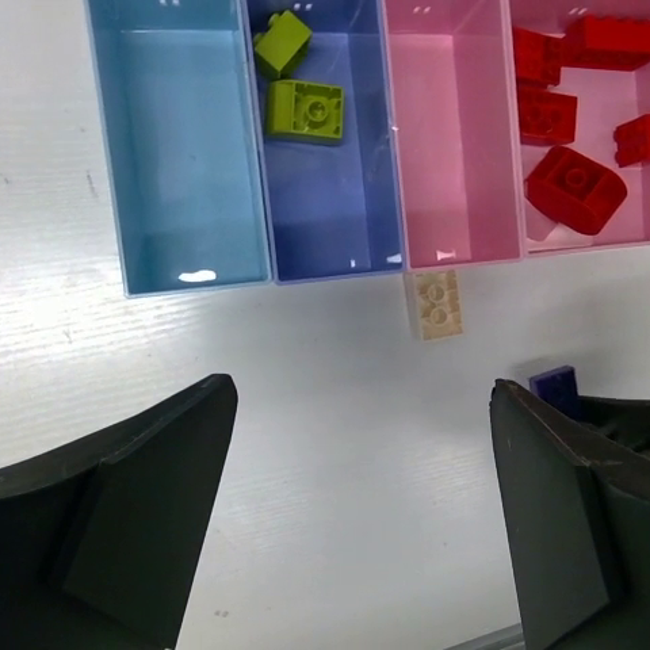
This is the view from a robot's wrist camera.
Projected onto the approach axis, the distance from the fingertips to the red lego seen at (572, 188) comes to twenty-two centimetres.
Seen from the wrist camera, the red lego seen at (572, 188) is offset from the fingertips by thirteen centimetres right.
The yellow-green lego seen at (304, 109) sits twenty-four centimetres from the gripper's fingertips.
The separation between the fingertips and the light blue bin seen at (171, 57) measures twenty-eight centimetres.
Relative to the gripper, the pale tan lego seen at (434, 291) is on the right.
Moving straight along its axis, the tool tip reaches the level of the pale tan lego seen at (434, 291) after seventeen centimetres.
